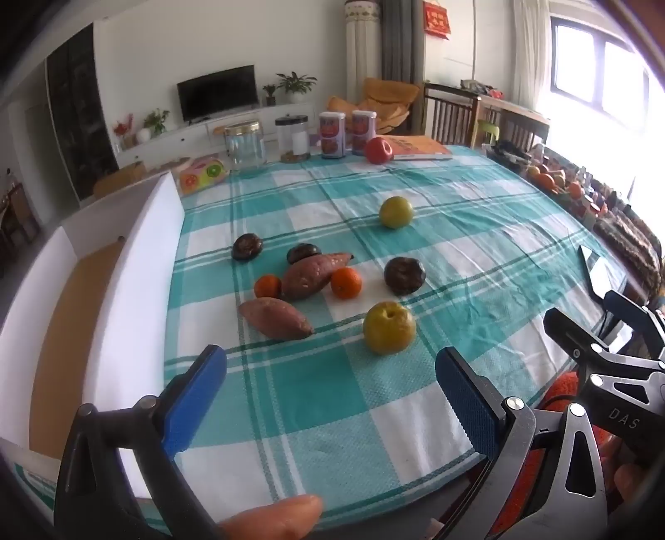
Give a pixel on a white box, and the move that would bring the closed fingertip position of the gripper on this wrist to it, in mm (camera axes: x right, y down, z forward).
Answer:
[137, 266], offset (-205, -45, 88)

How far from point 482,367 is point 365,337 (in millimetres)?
127

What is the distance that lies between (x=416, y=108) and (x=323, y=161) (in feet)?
7.267

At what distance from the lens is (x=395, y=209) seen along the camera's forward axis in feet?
1.171

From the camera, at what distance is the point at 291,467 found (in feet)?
0.531

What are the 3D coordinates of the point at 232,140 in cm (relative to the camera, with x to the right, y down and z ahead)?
(-22.6, -31.5, 50.9)

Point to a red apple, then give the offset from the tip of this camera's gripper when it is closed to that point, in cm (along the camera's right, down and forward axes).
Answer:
(378, 150), offset (11.5, -32.9, 41.5)

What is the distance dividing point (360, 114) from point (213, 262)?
0.508 meters

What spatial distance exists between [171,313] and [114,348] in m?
0.136

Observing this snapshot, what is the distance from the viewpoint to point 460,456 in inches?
6.15

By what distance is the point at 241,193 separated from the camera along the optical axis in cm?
49.2

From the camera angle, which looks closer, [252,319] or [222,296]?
[252,319]

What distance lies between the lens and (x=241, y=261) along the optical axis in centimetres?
33.9

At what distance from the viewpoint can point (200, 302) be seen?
287mm

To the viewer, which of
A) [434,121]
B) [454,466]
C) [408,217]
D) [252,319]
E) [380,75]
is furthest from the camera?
[380,75]

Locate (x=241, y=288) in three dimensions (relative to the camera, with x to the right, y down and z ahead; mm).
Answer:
(-108, 16, 303)

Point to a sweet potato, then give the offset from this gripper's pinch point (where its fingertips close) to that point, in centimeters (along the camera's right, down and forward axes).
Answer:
(274, 318), offset (-5.0, 0.6, 10.2)

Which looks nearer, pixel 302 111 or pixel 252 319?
pixel 252 319

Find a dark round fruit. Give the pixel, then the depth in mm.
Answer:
(303,252), 303 mm

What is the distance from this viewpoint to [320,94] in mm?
2408

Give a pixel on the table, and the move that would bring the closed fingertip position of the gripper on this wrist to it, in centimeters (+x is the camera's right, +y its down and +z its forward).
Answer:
[477, 216], offset (27.6, -14.4, 28.1)

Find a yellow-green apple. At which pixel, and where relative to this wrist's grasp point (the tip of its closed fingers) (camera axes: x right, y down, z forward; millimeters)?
[390,327], offset (52, 10, 81)

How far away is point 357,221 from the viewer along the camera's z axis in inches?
15.44
